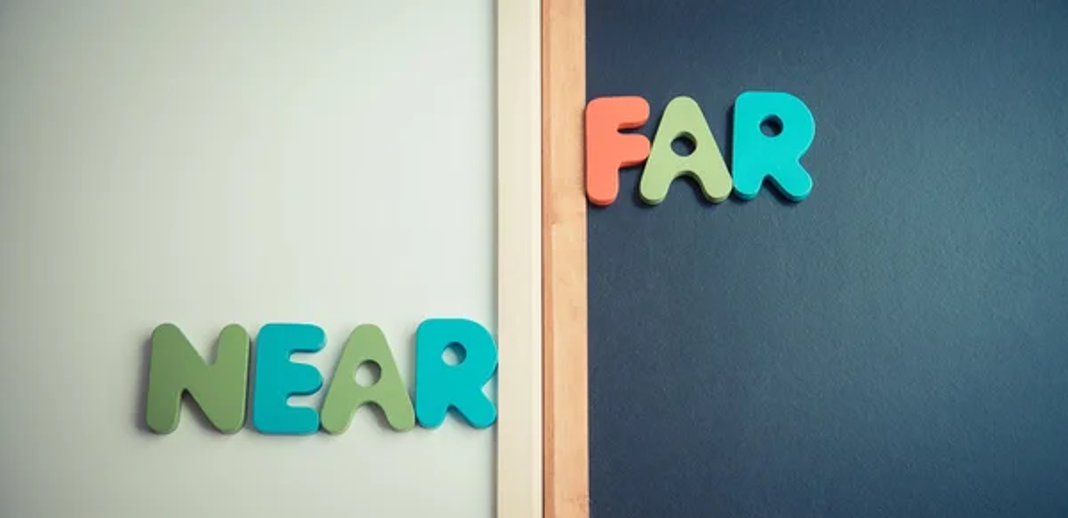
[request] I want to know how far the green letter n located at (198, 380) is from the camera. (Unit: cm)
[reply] Approximately 27.0 cm.
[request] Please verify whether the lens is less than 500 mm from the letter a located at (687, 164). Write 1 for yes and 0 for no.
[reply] 1
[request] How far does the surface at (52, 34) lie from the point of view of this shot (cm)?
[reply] Looks like 30.0 cm.
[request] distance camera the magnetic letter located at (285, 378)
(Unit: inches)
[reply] Maybe 10.6 in.
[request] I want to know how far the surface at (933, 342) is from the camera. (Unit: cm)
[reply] About 27.2 cm.
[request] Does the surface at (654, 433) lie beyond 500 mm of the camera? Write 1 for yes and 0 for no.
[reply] 0
